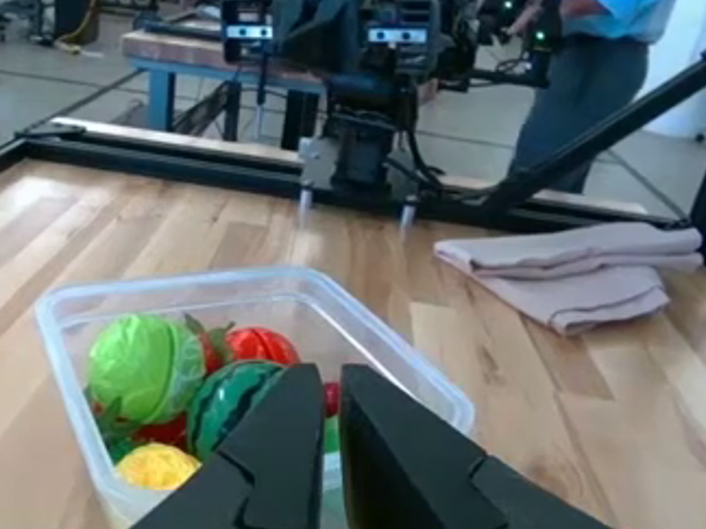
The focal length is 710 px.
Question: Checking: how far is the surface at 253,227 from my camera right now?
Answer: 0.666 m.

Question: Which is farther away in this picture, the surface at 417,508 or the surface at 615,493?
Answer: The surface at 615,493.

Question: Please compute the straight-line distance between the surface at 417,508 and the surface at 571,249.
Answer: 0.620 m.

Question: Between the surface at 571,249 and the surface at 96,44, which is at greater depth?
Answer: The surface at 96,44.

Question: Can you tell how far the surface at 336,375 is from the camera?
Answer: 0.391 m.

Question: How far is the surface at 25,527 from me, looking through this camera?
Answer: 0.295 m.

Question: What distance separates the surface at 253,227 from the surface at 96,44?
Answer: 4.928 m.

